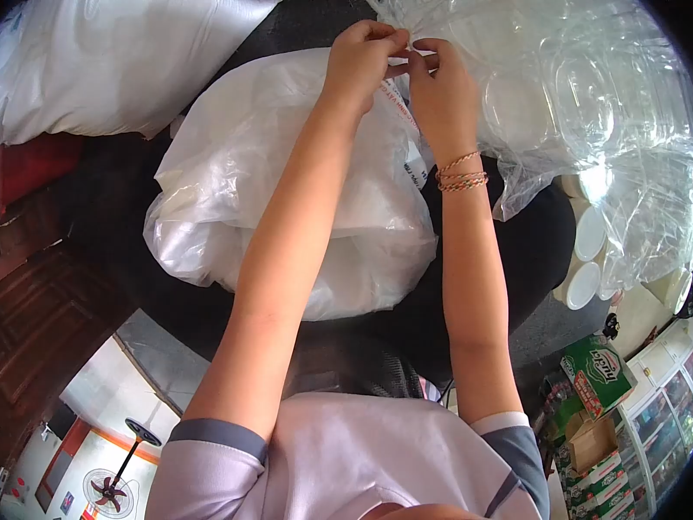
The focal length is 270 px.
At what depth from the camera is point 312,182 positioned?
21.6 centimetres

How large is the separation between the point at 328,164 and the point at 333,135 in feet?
0.087

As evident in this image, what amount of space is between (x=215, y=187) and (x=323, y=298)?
0.743ft

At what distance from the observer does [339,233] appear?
0.923ft

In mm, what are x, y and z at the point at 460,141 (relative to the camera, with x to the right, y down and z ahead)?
(103, -106, 207)

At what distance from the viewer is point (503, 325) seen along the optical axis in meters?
0.250

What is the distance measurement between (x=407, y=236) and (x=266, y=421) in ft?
0.751

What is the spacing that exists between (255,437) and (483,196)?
0.285m

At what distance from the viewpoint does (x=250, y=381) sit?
185 mm

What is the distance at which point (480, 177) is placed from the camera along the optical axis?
21.6 centimetres

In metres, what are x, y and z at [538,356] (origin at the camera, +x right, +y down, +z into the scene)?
(0.901, 0.431, 0.935)

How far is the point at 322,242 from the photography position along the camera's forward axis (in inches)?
10.21

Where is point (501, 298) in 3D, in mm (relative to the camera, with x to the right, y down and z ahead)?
(165, 39, 246)

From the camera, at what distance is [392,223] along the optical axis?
0.887 feet

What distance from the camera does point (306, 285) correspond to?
26.4cm

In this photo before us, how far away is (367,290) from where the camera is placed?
396 mm
